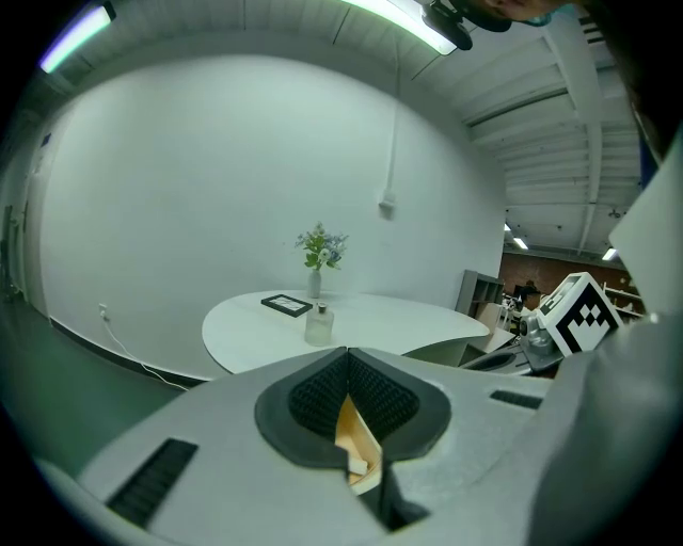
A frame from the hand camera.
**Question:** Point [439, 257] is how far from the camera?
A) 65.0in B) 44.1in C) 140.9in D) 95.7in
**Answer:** B

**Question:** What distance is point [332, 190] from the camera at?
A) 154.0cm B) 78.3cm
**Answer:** B

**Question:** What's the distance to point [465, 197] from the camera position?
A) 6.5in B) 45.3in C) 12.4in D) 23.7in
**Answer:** B

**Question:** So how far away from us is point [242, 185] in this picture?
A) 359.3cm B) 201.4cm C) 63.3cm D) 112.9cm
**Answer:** C

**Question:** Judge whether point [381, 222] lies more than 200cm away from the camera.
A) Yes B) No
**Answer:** B

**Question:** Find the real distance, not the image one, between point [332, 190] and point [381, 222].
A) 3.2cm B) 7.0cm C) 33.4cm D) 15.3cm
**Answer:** C

